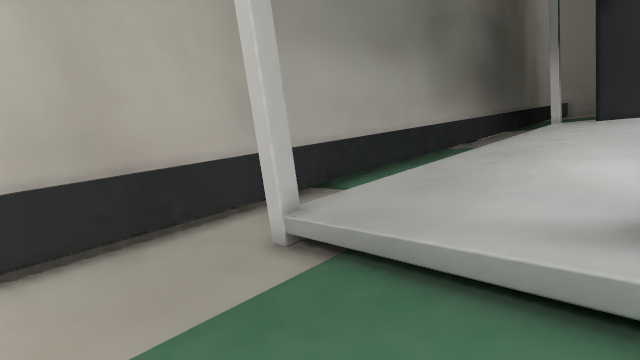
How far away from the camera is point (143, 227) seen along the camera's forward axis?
1.774 ft

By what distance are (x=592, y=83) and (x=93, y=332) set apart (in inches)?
135.05

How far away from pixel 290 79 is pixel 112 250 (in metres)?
0.55

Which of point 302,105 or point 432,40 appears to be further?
point 432,40

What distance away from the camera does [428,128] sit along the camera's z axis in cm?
116.5

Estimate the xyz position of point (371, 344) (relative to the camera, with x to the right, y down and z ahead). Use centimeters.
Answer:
(3.4, 10.8, 20.9)

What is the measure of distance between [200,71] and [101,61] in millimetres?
175

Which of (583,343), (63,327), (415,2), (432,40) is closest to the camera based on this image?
(583,343)

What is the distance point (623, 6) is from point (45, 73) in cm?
175.5

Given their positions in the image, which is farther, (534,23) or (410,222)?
(534,23)

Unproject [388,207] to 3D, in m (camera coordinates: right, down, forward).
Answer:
(0.085, 0.034, 0.393)

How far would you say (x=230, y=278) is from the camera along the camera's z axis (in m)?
0.35

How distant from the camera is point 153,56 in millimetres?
609

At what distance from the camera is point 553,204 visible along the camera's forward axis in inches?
12.62

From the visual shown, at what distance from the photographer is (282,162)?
0.42 metres

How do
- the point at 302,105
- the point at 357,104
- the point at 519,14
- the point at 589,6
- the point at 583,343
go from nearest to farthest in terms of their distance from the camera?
the point at 583,343 → the point at 302,105 → the point at 357,104 → the point at 519,14 → the point at 589,6

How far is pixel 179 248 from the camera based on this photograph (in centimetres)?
48.9

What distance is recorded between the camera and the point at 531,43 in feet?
7.25

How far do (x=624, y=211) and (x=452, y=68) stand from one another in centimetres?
131.3

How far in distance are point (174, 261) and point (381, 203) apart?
29.2cm

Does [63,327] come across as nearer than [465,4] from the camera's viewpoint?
Yes

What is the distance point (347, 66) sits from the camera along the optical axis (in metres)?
0.97

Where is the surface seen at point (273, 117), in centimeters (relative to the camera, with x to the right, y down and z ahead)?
(-6.0, -8.0, 40.7)
